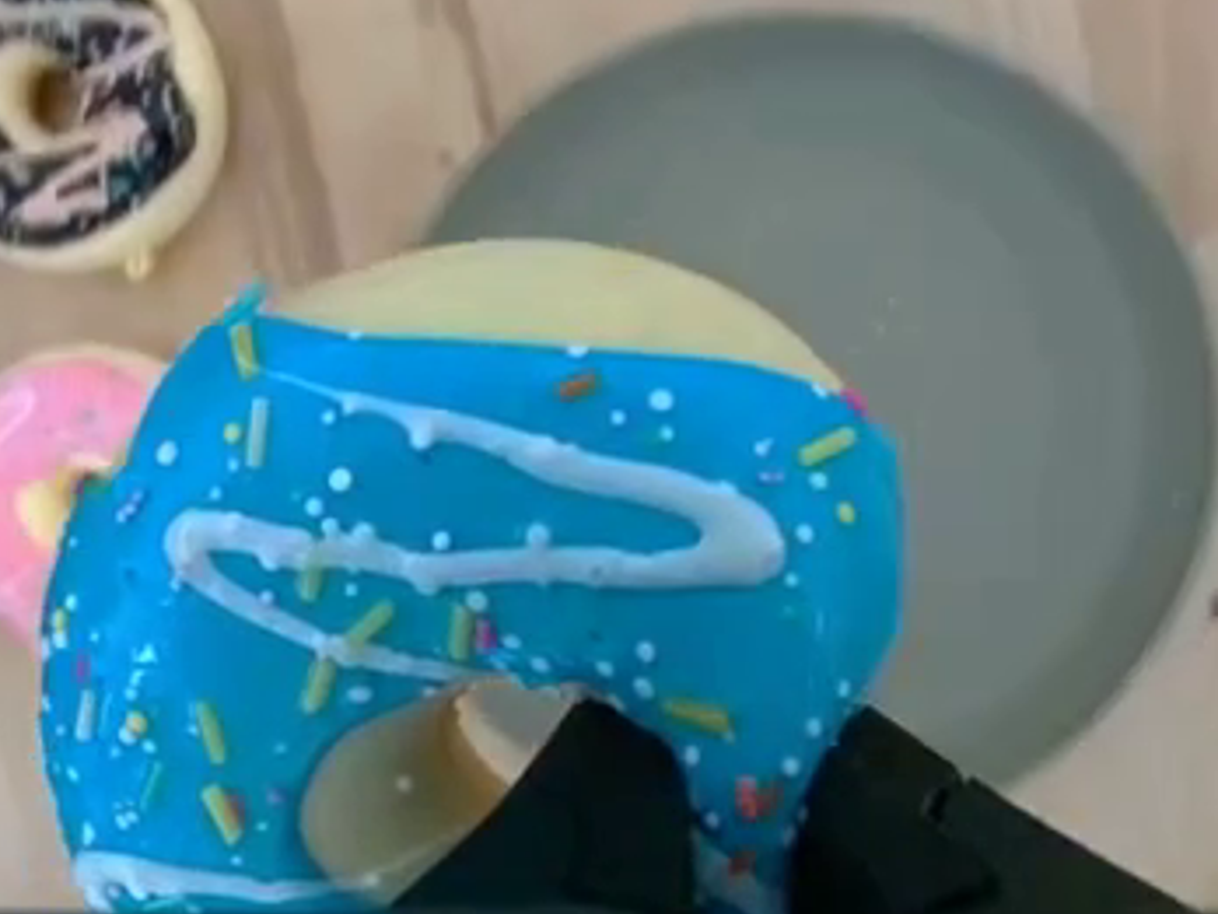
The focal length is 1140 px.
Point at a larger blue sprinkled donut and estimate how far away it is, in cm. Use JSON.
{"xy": [467, 586], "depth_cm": 8.0}
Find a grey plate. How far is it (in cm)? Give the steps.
Position in the image: (1009, 376)
Edges: (632, 51), (1175, 607)
Span in pixels = √((1175 − 632)² + (607 − 51)²) = 777 px
Actual span ≈ 18.3 cm
Depth = focal length × actual span ÷ span in pixels = 1140 × 18.3 ÷ 777 = 26.8 cm
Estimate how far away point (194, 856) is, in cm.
8.8
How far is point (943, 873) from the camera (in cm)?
6.2
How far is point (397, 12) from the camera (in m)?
0.28
